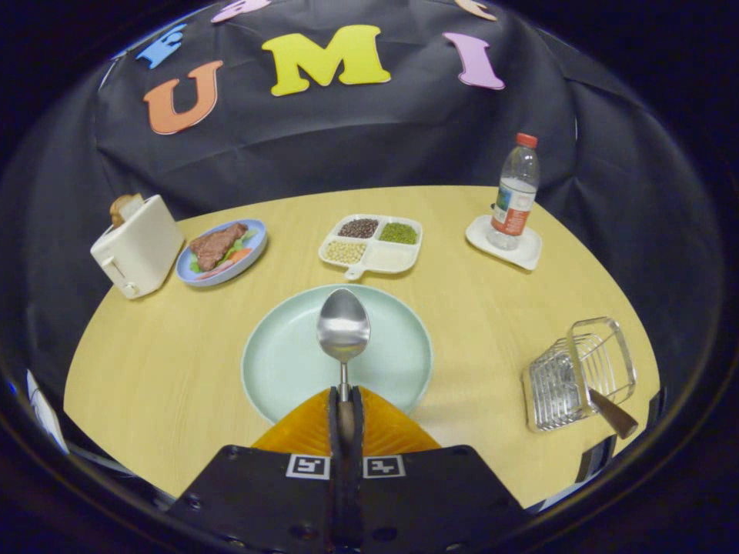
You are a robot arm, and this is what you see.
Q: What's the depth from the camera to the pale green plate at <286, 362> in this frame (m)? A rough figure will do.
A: 0.25
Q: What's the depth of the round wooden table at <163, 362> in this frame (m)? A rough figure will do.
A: 0.24
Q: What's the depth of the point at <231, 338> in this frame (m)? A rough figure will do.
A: 0.28
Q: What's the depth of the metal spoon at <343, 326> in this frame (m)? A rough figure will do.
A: 0.16
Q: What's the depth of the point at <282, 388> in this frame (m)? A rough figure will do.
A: 0.23
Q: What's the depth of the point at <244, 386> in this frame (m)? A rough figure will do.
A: 0.21
